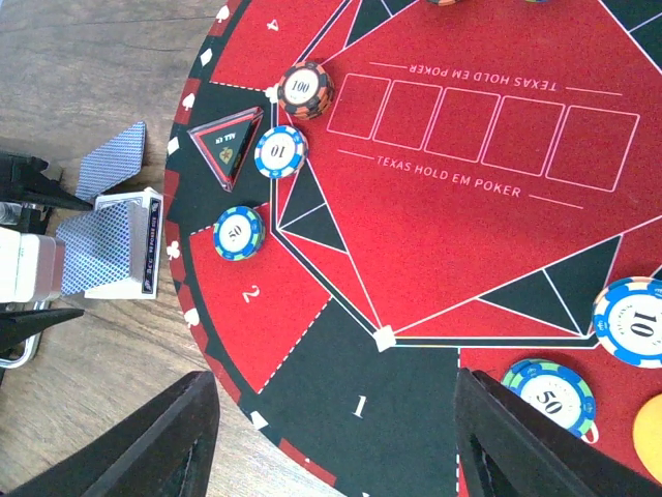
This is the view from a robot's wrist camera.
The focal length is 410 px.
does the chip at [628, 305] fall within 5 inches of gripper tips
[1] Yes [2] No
2
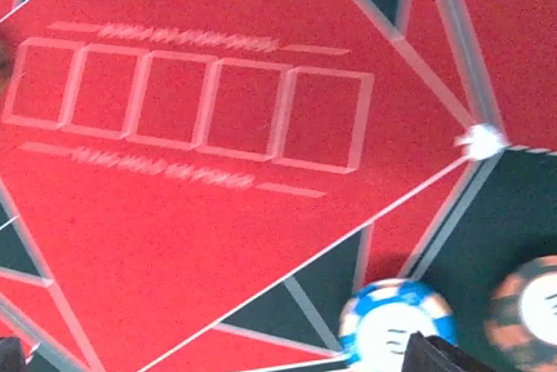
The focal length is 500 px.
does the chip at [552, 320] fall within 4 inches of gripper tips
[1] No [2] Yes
1
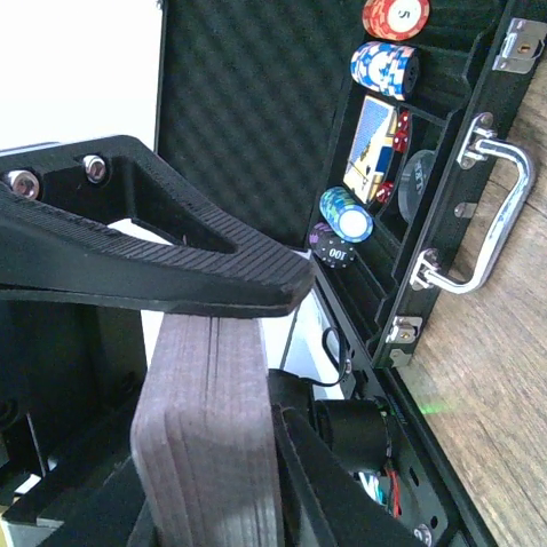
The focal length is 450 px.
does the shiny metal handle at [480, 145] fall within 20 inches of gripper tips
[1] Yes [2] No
1
